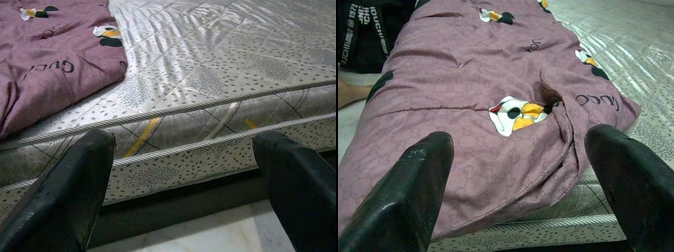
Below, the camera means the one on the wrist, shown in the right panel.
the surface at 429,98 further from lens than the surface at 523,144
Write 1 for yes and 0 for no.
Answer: 1
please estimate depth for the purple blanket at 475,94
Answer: 36.6 cm
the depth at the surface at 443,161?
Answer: 8.9 cm
